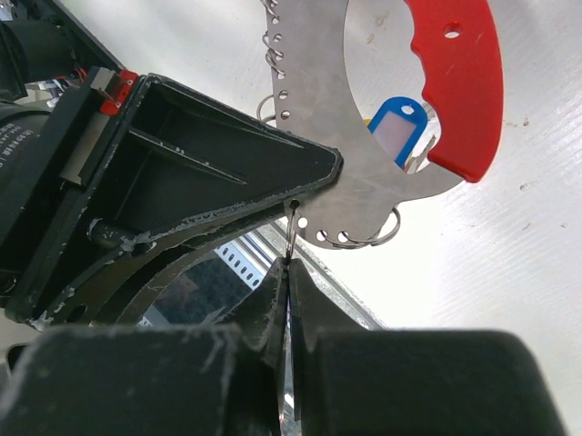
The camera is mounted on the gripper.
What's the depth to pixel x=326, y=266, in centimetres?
Around 36.9 centimetres.

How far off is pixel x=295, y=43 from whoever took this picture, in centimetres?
Estimated at 15.0 centimetres.

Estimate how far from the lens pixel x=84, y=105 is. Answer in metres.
Somewhere near 0.130 metres.

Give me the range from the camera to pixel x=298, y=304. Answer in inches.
Roughly 3.6 inches.

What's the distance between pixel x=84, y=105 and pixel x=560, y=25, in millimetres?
Just about 239 millimetres.

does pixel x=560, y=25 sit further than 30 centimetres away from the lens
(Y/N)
N

